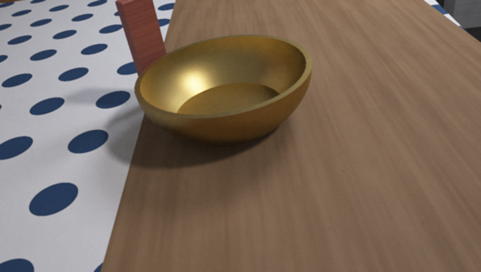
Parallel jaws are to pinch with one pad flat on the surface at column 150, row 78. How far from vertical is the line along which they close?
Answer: 80 deg
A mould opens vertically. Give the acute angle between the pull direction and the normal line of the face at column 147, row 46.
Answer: 90 deg
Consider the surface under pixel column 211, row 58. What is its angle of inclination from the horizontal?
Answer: 67 deg
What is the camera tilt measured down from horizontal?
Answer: 34 deg
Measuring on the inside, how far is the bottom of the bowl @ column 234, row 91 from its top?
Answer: 0.03m
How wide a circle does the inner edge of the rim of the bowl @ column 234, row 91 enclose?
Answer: 0.11m
